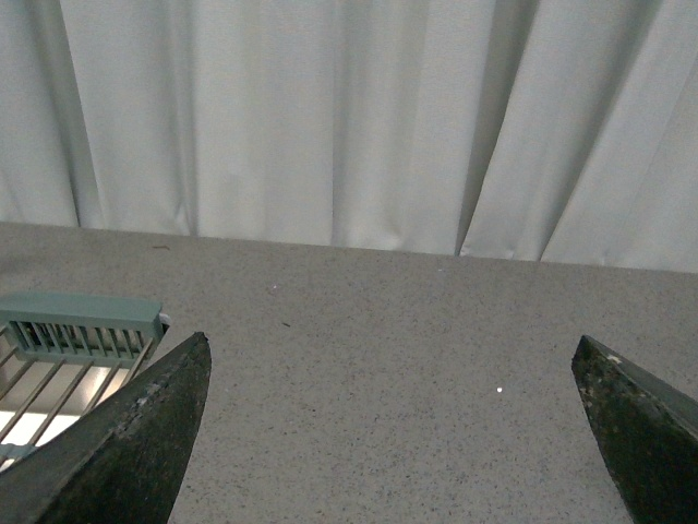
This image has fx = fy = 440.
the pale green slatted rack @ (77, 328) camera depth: 0.472 meters.
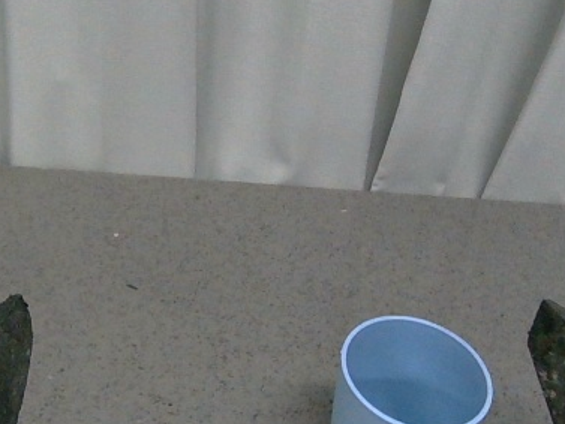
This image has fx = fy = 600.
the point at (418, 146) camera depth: 0.640 meters.
